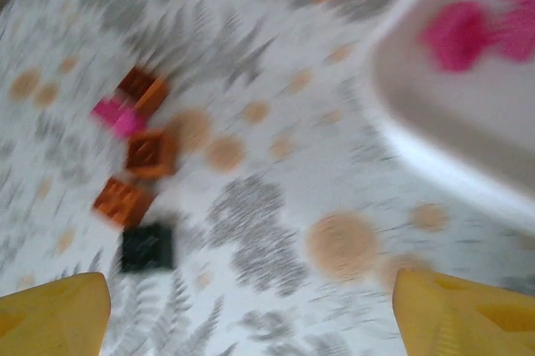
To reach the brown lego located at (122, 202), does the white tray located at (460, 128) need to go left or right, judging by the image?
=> left
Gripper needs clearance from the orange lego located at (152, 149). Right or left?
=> right
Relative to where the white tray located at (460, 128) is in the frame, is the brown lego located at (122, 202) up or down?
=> down
